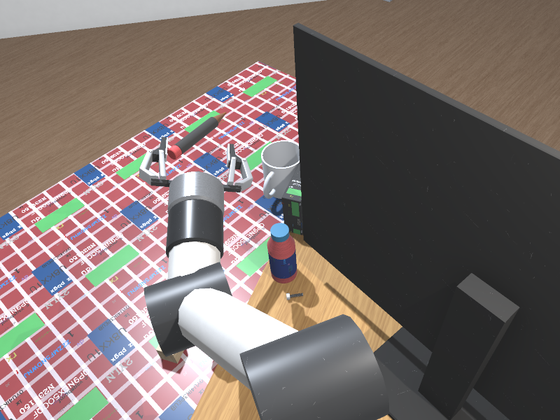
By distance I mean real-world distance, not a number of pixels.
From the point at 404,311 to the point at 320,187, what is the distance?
20.6 cm

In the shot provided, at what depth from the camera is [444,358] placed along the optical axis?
0.58 m

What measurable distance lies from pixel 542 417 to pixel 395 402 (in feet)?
0.65

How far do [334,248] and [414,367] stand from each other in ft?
0.70

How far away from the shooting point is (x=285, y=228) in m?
0.77

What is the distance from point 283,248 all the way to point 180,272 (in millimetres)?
260

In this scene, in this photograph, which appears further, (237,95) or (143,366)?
(237,95)

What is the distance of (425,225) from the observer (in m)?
0.52

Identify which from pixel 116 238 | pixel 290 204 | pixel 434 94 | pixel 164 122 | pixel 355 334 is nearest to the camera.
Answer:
pixel 355 334

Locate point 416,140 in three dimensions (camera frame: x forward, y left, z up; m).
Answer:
(0.461, -0.132, 0.068)

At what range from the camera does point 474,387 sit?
60.8 cm

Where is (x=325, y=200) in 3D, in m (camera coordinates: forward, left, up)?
(0.665, -0.064, 0.013)

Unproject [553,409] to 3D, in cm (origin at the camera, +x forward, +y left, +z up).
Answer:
(50.7, -29.1, -21.2)

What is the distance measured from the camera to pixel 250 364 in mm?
343

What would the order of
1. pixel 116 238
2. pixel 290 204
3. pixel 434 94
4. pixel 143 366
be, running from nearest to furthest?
pixel 434 94
pixel 143 366
pixel 290 204
pixel 116 238

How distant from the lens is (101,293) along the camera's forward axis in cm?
84.7

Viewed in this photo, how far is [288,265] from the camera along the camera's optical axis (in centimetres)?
80.0

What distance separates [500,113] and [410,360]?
2.12 meters

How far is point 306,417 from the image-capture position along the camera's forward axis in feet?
1.06

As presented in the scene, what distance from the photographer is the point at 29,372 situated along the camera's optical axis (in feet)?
2.48

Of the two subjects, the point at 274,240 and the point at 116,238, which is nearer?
the point at 274,240

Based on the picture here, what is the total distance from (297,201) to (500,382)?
16.64 inches

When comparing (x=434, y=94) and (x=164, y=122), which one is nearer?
(x=434, y=94)
